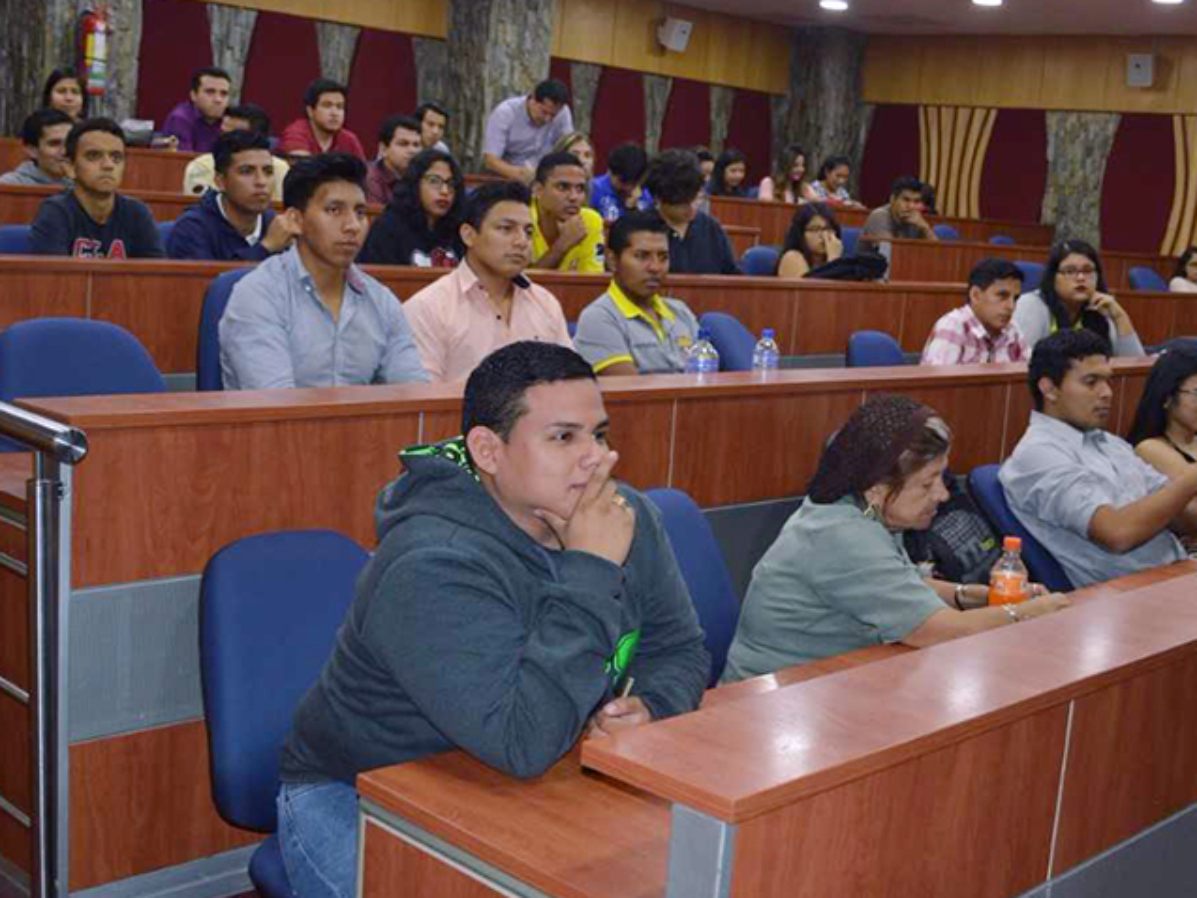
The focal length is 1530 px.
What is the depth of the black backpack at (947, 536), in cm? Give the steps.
Edges: (966, 478), (910, 558)
Real size ≈ 24.8 cm
Size in the image = √((966 - 910)² + (558 - 478)²) = 98 px
Depth = focal length · real size / size in the image = 1530 · 24.8 / 98 = 387.2 cm
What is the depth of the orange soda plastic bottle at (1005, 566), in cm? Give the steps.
Edges: (1008, 535), (1008, 605)
Real size ≈ 14.9 cm
Size in the image = 605 - 535 = 70 px
Depth = focal length · real size / size in the image = 1530 · 14.9 / 70 = 325.7 cm
